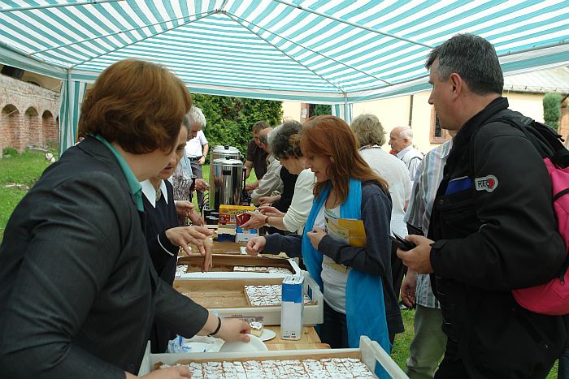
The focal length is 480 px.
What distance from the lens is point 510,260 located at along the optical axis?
134 centimetres

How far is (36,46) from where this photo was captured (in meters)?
4.60

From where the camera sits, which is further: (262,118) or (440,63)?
(262,118)

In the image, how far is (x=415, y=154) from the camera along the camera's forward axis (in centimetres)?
568

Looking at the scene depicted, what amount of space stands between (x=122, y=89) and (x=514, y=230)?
1.06m

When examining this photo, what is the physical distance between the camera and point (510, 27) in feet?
10.9

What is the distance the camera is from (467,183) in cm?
153

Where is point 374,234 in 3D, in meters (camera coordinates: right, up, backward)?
(0.40, -0.20, -2.16)

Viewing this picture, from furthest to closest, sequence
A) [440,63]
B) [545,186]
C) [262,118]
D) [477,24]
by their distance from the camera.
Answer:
[262,118] > [477,24] > [440,63] > [545,186]

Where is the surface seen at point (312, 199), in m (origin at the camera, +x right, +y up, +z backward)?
(0.18, -0.06, -3.05)

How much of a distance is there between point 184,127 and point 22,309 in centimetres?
90

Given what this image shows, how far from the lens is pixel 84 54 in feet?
17.6

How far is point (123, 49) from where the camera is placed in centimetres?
557

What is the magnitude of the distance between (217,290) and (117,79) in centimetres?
171

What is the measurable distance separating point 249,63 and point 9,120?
1234 cm

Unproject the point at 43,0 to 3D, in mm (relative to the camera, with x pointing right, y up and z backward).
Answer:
(-1840, 1446, -3672)

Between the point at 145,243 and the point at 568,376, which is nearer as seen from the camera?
the point at 145,243

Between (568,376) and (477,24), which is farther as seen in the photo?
(477,24)

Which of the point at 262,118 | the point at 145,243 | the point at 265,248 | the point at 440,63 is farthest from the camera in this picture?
the point at 262,118

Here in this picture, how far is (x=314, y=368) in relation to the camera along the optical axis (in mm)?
1482

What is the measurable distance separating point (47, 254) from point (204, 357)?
852mm

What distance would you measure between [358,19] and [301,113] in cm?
1773

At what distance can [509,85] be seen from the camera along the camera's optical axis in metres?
21.6
